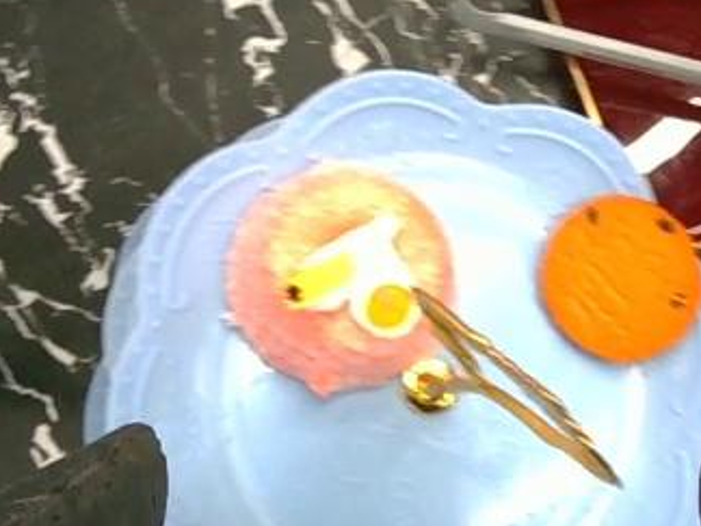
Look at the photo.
(1) Tell me whether the pink cake is left or right of the orange cookie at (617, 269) in the image.
Solution: left
(2) Would you say the orange cookie is wider than 0.074 metres?
Solution: no
